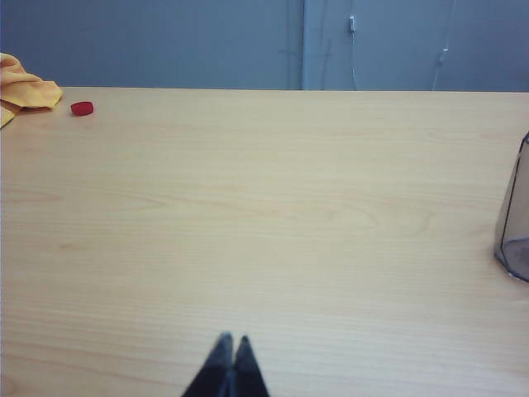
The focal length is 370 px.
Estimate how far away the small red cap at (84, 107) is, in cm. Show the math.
True size ≈ 3.5 cm
Opposite edges: (71, 111), (93, 106)
Apparent size = √((93 - 71)² + (111 - 106)²) = 23 px
Depth = focal length × true size / apparent size = 370 × 3.5 / 23 = 56.3 cm
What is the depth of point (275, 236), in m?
0.345
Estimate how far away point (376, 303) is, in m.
0.279
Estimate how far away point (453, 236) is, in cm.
33.9
